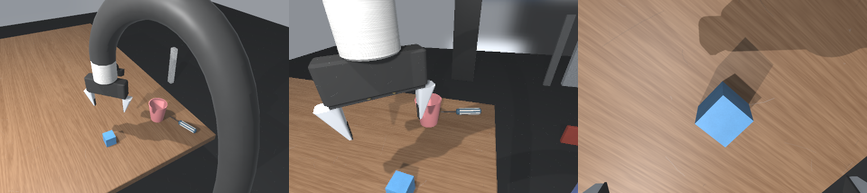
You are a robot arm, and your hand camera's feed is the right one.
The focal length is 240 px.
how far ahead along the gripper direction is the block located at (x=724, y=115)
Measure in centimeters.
10.8 cm from the fingertips.

